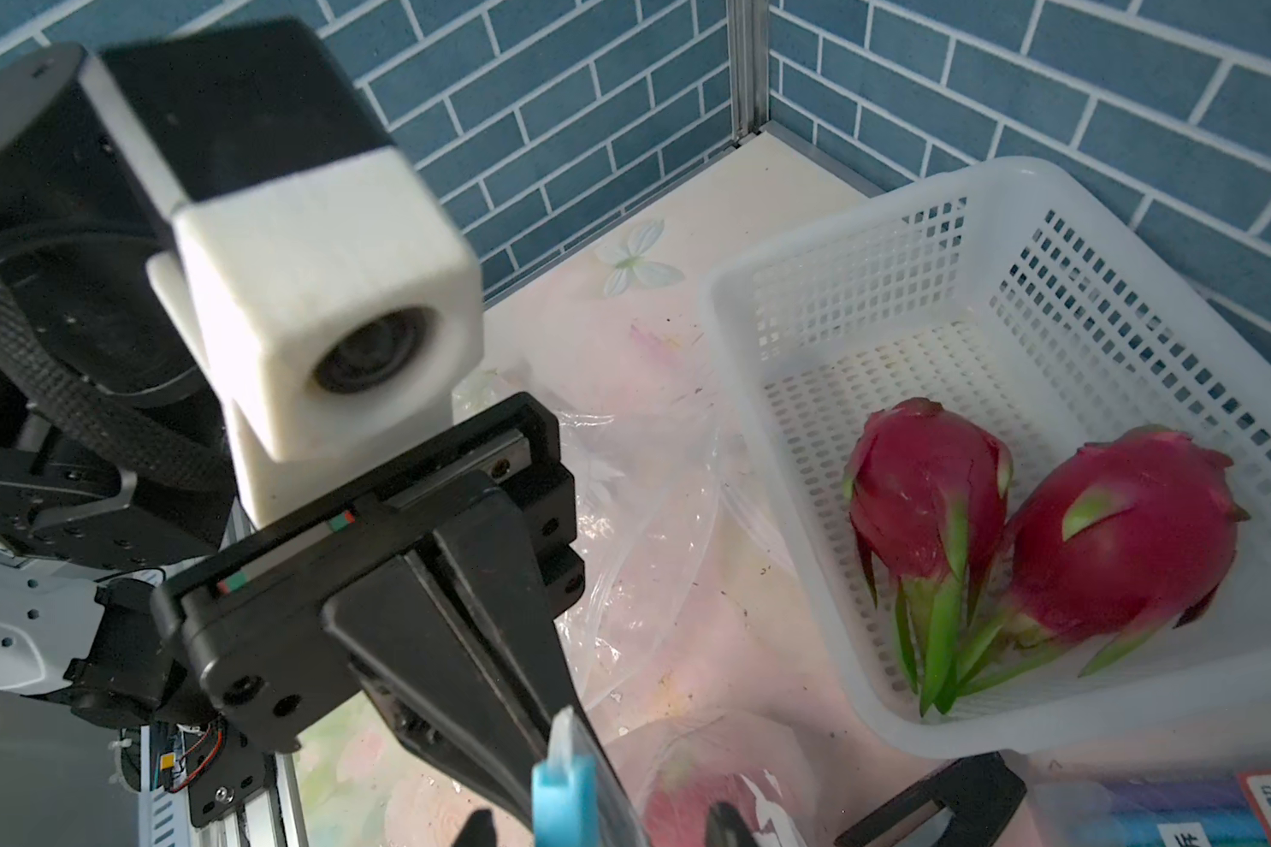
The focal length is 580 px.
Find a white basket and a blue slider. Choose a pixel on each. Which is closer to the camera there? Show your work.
White basket: pixel (911, 190), depth ≈ 42.7 cm
Blue slider: pixel (564, 807), depth ≈ 9.0 cm
Comparison: 9.0 < 42.7
Answer: blue slider
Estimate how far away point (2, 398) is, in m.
0.168
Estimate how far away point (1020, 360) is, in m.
0.459
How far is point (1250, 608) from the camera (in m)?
0.351
